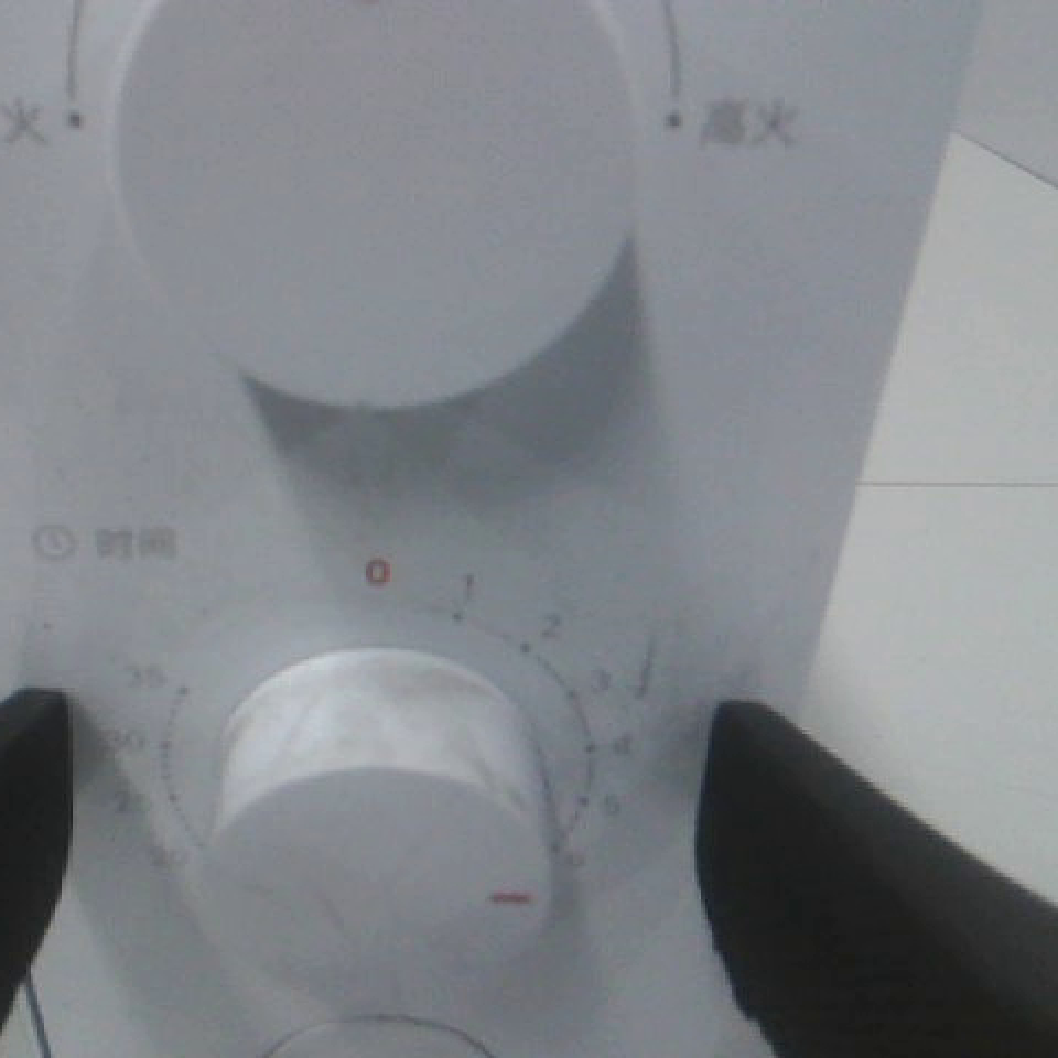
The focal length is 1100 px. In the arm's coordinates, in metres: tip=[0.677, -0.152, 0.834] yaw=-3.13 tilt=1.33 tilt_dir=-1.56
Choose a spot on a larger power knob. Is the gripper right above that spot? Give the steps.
Larger power knob: at (373, 188)
Spot straight below the gripper: (399, 775)
Offset right in the image: about -0.005 m
Offset up in the image: about -0.006 m, ignoring height (the point only appears above the landing spot because of the viewpoint)
Image right, in the arm's axes = (cos(yaw), sin(yaw)) = (cos(-3.13), sin(-3.13)) = (-1.000, -0.012)
Image up, in the arm's axes = (-sin(yaw), cos(yaw)) = (0.012, -1.000)
Move = offset right * image right + offset up * image up = -0.005 * (-1.000, -0.012) + (-0.006) * (0.012, -1.000) = (0.005, 0.006) m
Goal = tip + move = (0.677, -0.152) + (0.005, 0.006) = (0.682, -0.146) m
Distance to move = sqrt(0.005^2 + 0.006^2) = 0.008 m
Lined up (within 0.02 m)? 0.008 < 0.02, so yes
